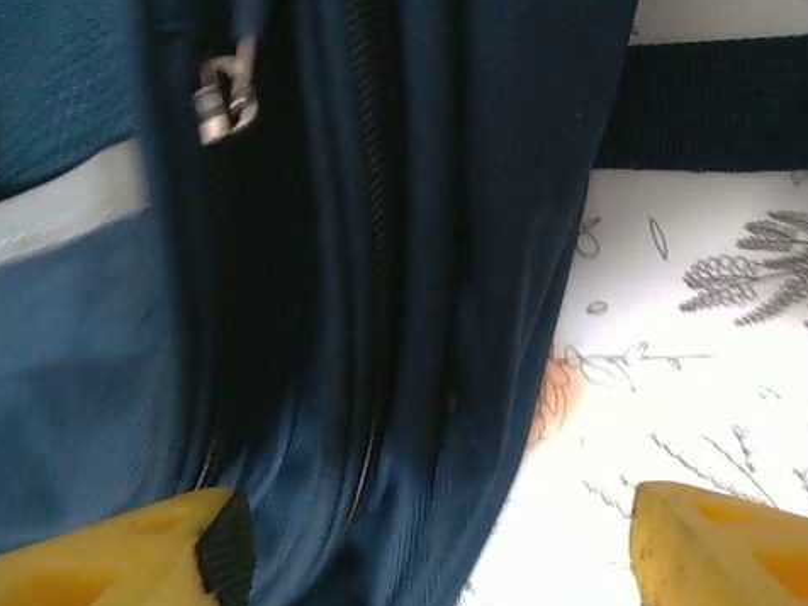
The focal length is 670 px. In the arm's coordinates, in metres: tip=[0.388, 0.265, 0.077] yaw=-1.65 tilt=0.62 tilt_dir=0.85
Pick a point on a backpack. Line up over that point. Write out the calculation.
Backpack: pixel (243, 128)
Spot straight below the gripper: (571, 405)
Gap right in the picture ≈ -0.034 m
Gap up in the picture ≈ 0.057 m
Picture right, in the arm's axes = (cos(yaw), sin(yaw)) = (cos(-1.65), sin(-1.65)) = (-0.079, -0.997)
Picture up, in the arm's axes = (-sin(yaw), cos(yaw)) = (0.997, -0.079)
Move = gap right × picture right + gap up × picture up = -0.034 × (-0.079, -0.997) + 0.057 × (0.997, -0.079) = (0.060, 0.029) m
Goal = tip + move = (0.388, 0.265) + (0.060, 0.029) = (0.448, 0.294) m
Length of the move = √(0.060² + 0.029²) = 0.067 m
Lined up before the move (within 0.02 m)? 0.067 ≥ 0.02, so no
